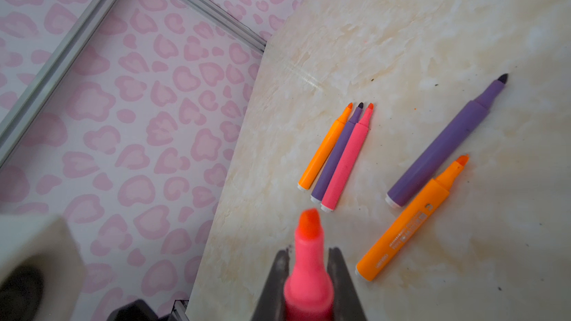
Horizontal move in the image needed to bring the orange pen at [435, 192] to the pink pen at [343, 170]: left.
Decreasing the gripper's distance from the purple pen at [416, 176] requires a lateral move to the right.
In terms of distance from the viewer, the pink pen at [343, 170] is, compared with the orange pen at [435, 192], farther.
